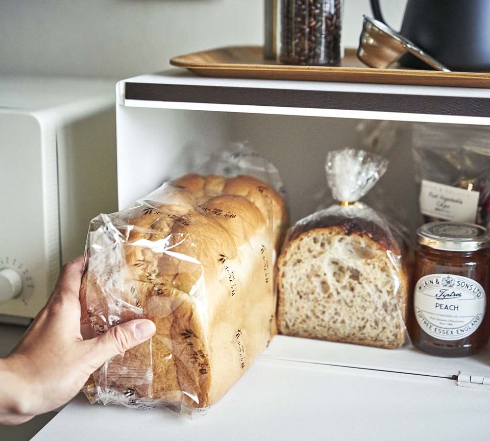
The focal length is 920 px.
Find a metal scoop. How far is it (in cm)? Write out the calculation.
Location: (387, 46)
Opposite edges: (360, 37), (450, 71)
Size in pixels = sqrt((450 - 360)**2 + (71 - 37)**2) = 96 px
Real size ~ 8.1 cm
Depth = focal length * real size / size in pixels = 920 * 8.1 / 96 = 77.6 cm
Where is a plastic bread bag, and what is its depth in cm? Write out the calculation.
Location: (186, 285)
Opposite edges: (133, 404), (245, 150)
Size in pixels = sqrt((245 - 133)**2 + (404 - 150)**2) = 278 px
Real size ~ 21.6 cm
Depth = focal length * real size / size in pixels = 920 * 21.6 / 278 = 71.5 cm
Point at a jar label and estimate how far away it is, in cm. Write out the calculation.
Location: (449, 306)
Opposite edges: (414, 297), (484, 314)
Size in pixels = sqrt((484 - 414)**2 + (314 - 297)**2) = 72 px
Real size ~ 6.1 cm
Depth = focal length * real size / size in pixels = 920 * 6.1 / 72 = 77.9 cm
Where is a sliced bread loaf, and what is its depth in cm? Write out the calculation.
Location: (343, 283)
Opposite edges: (290, 234), (404, 339)
Size in pixels = sqrt((404 - 290)**2 + (339 - 234)**2) = 155 px
Real size ~ 13.6 cm
Depth = focal length * real size / size in pixels = 920 * 13.6 / 155 = 80.7 cm
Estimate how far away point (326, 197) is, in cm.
98.3
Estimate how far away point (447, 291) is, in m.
0.769
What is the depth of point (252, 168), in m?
0.917
